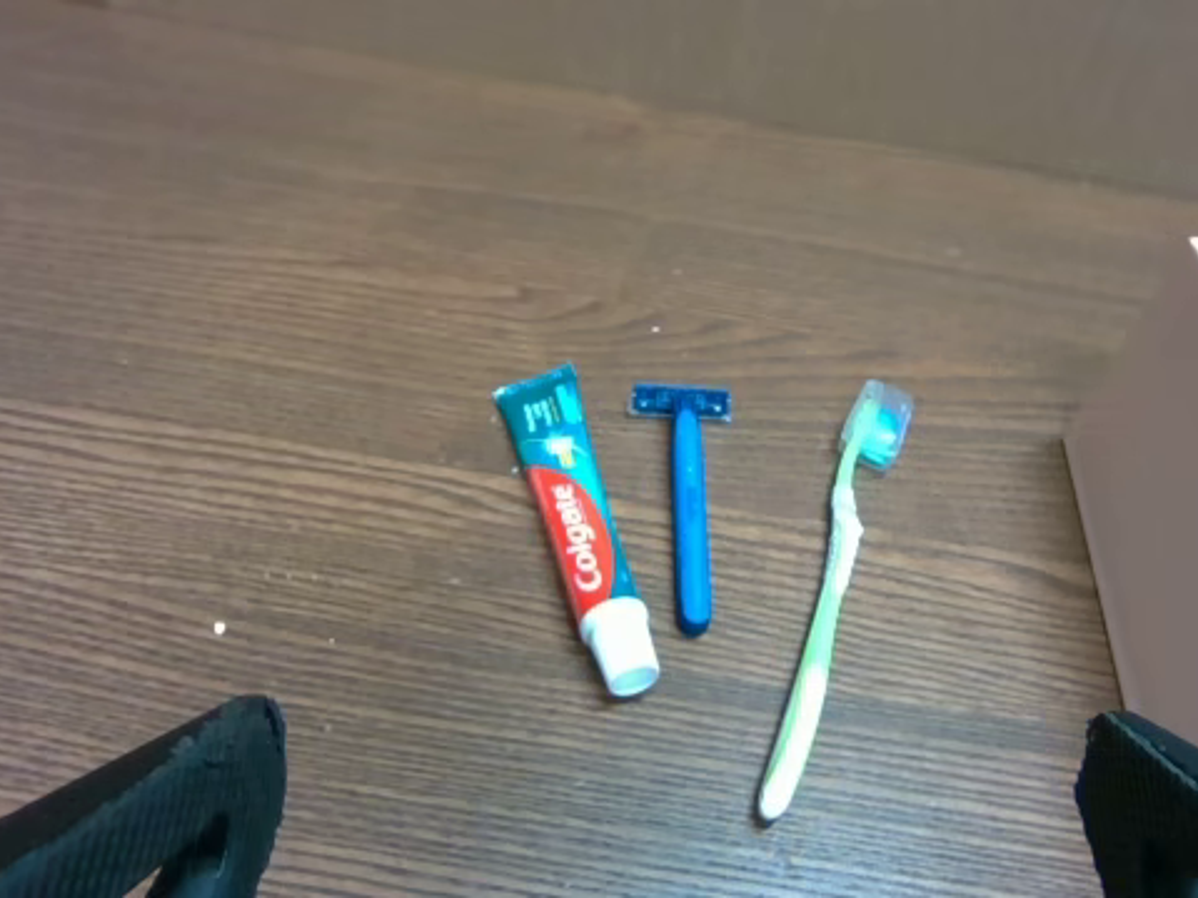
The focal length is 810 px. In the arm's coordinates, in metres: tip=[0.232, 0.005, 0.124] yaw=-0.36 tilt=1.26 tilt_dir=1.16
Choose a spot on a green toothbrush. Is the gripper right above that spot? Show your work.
Green toothbrush: pixel (882, 410)
Spot straight below the gripper: below the picture
Error right in the picture ≈ 0.102 m
Error up in the picture ≈ 0.214 m
Picture right, in the arm's axes = (cos(yaw), sin(yaw)) = (cos(-0.36), sin(-0.36)) = (0.936, -0.352)
Picture up, in the arm's axes = (-sin(yaw), cos(yaw)) = (0.352, 0.936)
Move = error right · picture right + error up · picture up = 0.102 · (0.936, -0.352) + 0.214 · (0.352, 0.936) = (0.171, 0.164) m
New position = tip + move = (0.232, 0.005) + (0.171, 0.164) = (0.403, 0.169) m
Distance to move = √(0.171² + 0.164²) = 0.237 m
Lined up (within 0.02 m)? 0.237 ≥ 0.02, so no
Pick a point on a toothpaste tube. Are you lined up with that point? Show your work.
Toothpaste tube: pixel (540, 402)
Spot straight below the gripper: below the picture
Error right in the picture ≈ -0.039 m
Error up in the picture ≈ 0.196 m
Picture right, in the arm's axes = (cos(yaw), sin(yaw)) = (cos(-0.36), sin(-0.36)) = (0.936, -0.352)
Picture up, in the arm's axes = (-sin(yaw), cos(yaw)) = (0.352, 0.936)
Move = error right · picture right + error up · picture up = -0.039 · (0.936, -0.352) + 0.196 · (0.352, 0.936) = (0.032, 0.197) m
New position = tip + move = (0.232, 0.005) + (0.032, 0.197) = (0.264, 0.202) m
Distance to move = √(0.032² + 0.197²) = 0.200 m
Lined up (within 0.02 m)? 0.200 ≥ 0.02, so no
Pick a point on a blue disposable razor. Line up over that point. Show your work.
Blue disposable razor: pixel (690, 402)
Spot straight below the gripper: below the picture
Error right in the picture ≈ 0.021 m
Error up in the picture ≈ 0.206 m
Picture right, in the arm's axes = (cos(yaw), sin(yaw)) = (cos(-0.36), sin(-0.36)) = (0.936, -0.352)
Picture up, in the arm's axes = (-sin(yaw), cos(yaw)) = (0.352, 0.936)
Move = error right · picture right + error up · picture up = 0.021 · (0.936, -0.352) + 0.206 · (0.352, 0.936) = (0.092, 0.185) m
New position = tip + move = (0.232, 0.005) + (0.092, 0.185) = (0.324, 0.190) m
Distance to move = √(0.092² + 0.185²) = 0.207 m
Lined up to begin with (within 0.02 m)? 0.207 ≥ 0.02, so no
